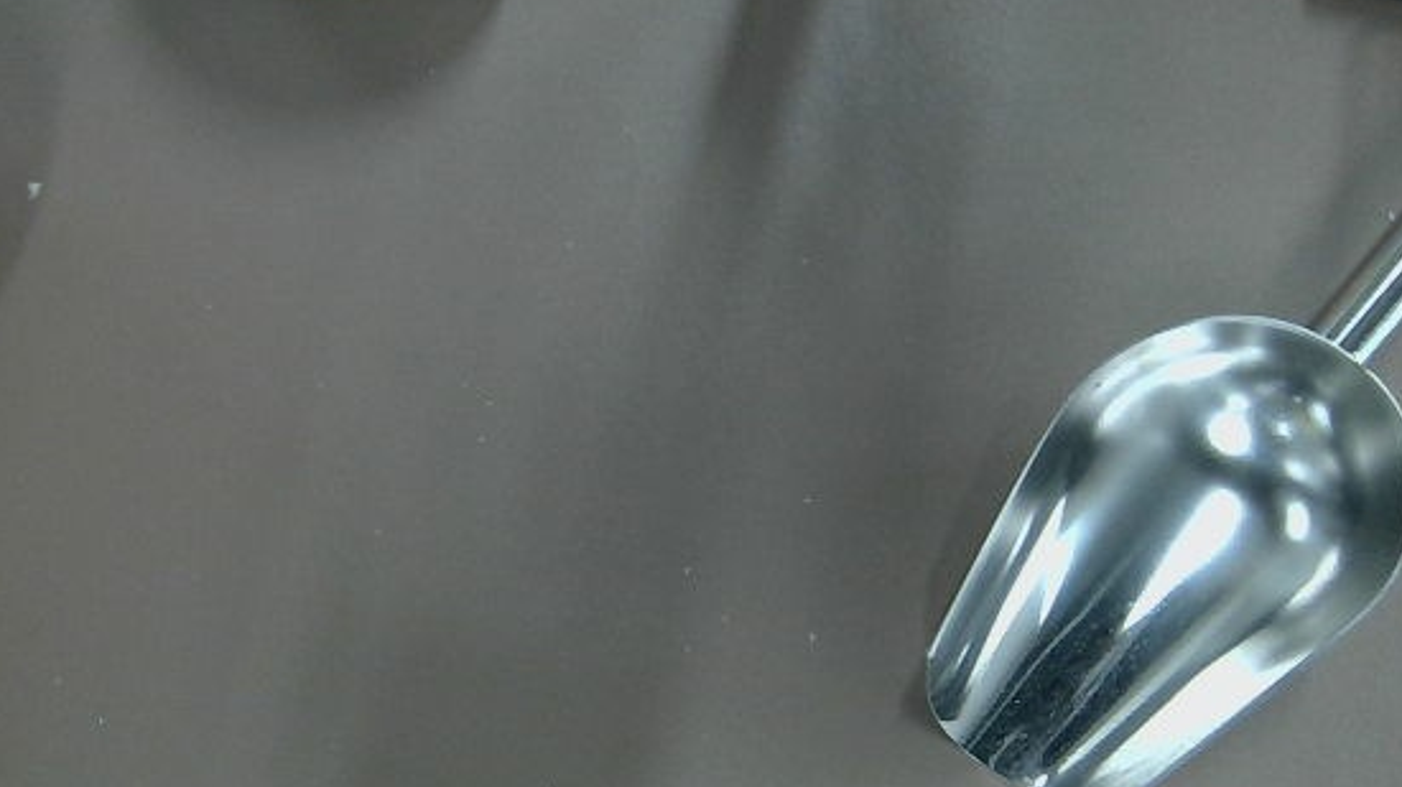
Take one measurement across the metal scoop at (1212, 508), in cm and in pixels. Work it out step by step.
Actual size: about 9.7 cm
Opposite edges: (1098, 369), (1324, 645)
Size in pixels = sqrt((1324 - 1098)^2 + (645 - 369)^2) = 357 px
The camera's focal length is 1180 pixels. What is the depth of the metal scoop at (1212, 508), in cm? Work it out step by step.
Distance from the camera = focal length * actual size / size in pixels = 1180 * 9.7 / 357 = 32.1 cm
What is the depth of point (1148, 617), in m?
0.334
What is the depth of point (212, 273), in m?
0.391
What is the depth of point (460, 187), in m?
0.389
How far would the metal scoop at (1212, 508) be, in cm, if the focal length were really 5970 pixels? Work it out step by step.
Distance from the camera = focal length * actual size / size in pixels = 5970 * 9.7 / 357 = 162.2 cm
